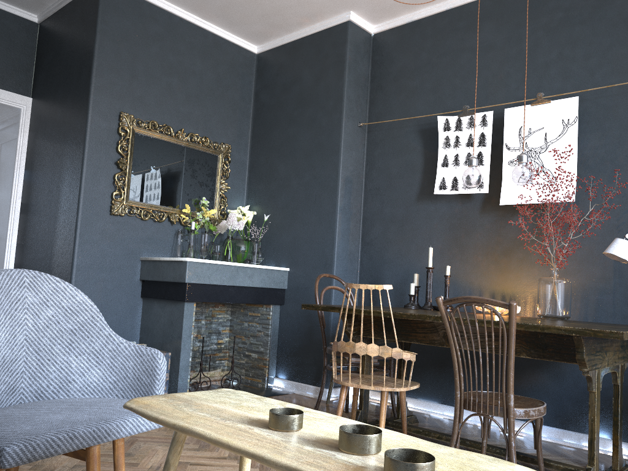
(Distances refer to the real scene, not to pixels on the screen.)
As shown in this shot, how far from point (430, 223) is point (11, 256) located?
11.1 ft

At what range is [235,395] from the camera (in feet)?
4.13

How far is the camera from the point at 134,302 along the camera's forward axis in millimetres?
4099

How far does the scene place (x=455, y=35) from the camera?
399cm

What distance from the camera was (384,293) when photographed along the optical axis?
4.17m

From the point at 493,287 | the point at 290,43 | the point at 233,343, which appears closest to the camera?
the point at 493,287

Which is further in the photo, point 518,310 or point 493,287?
point 493,287

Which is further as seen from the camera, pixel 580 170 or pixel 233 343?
pixel 233 343

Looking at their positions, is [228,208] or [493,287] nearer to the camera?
[493,287]

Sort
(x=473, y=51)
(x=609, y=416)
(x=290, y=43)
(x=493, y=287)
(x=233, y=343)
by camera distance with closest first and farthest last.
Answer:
(x=609, y=416), (x=493, y=287), (x=473, y=51), (x=233, y=343), (x=290, y=43)

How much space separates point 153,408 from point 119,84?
11.5ft

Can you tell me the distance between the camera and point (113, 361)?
1815 millimetres

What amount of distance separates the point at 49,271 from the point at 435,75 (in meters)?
3.21

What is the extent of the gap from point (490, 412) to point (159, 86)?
345 cm

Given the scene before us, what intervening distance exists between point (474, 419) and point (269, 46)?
11.6 ft

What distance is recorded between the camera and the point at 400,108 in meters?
4.25

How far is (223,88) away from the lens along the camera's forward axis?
187 inches

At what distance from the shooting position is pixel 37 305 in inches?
67.8

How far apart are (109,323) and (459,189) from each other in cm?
267

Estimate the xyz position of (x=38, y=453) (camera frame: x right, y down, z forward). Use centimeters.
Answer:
(-66, 50, 131)

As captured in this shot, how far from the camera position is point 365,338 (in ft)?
10.2

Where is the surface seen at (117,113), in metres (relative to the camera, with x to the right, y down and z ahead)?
(-1.45, -0.96, 4.02)

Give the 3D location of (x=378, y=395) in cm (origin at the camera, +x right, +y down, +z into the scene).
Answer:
(48, 113, 408)
